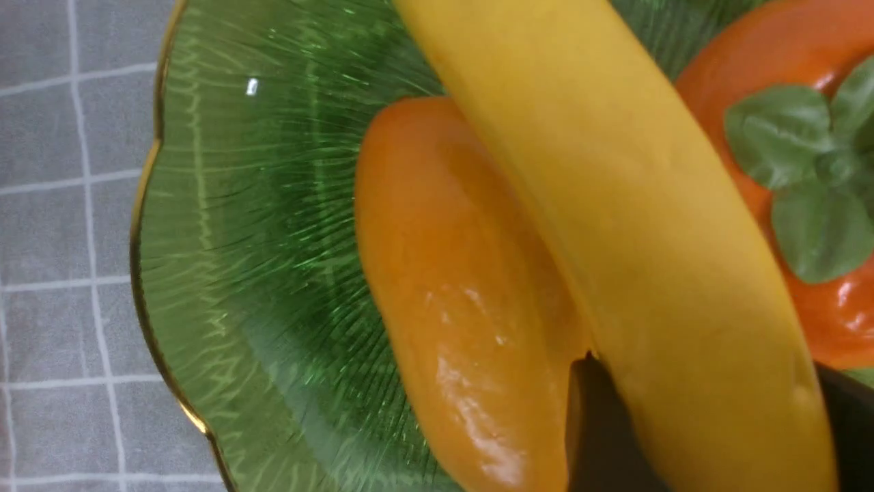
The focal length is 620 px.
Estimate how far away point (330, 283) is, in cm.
22.6
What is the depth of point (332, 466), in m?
0.23
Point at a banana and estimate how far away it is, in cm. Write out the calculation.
Location: (614, 204)
Opposite edges: (563, 275), (732, 182)
Size in the image = √((732 − 563)² + (275 − 182)²) = 193 px
True size ≈ 2.8 cm
Depth = focal length × true size ÷ size in the image = 620 × 2.8 ÷ 193 = 9.0 cm
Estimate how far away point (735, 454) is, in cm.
8.6
